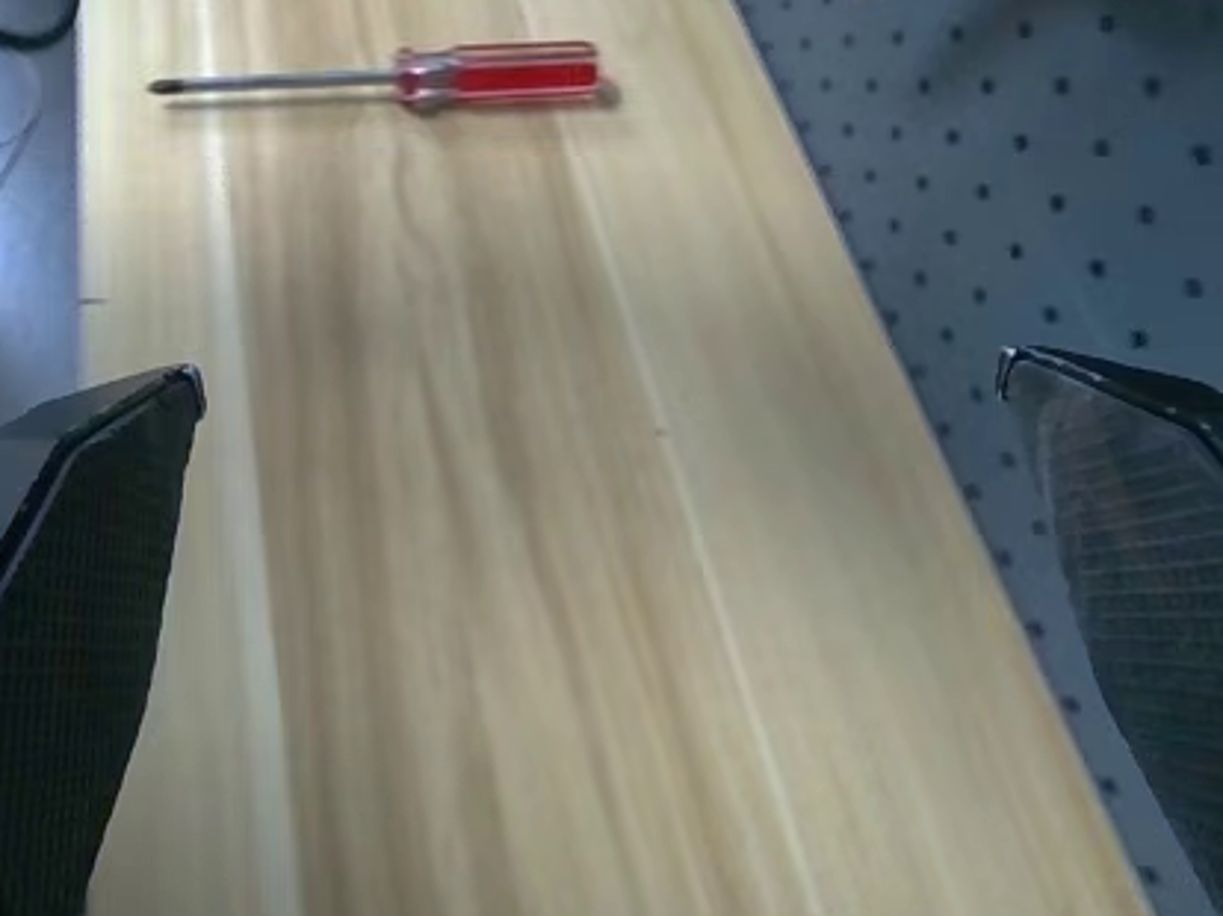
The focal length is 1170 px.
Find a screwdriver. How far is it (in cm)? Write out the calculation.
Pixel: (477, 75)
Opposite edges: (170, 94), (597, 69)
Span in pixels = sqrt((597 - 170)^2 + (94 - 69)^2) = 428 px
Physical span ≈ 17.1 cm
Depth = focal length * physical span / span in pixels = 1170 * 17.1 / 428 = 46.7 cm
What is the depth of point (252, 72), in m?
0.470
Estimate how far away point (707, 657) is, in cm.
35.4
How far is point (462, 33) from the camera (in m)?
0.501
